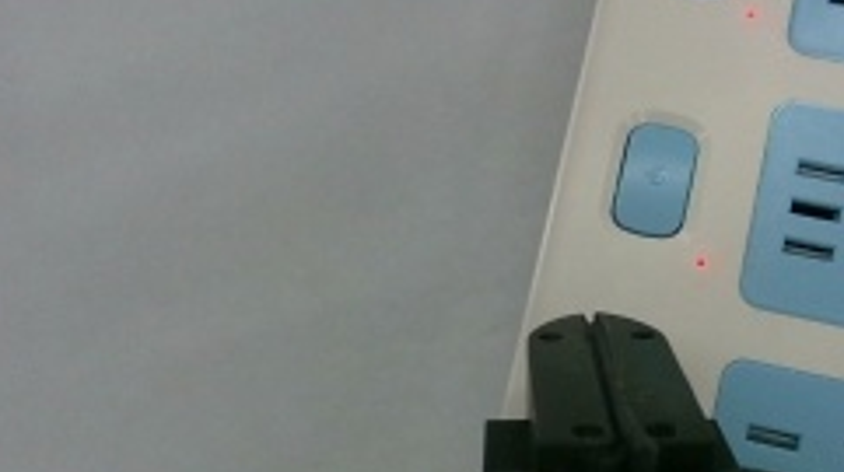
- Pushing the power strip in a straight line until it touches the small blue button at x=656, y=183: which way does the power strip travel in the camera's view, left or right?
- left
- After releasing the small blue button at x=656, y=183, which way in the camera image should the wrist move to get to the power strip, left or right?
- right
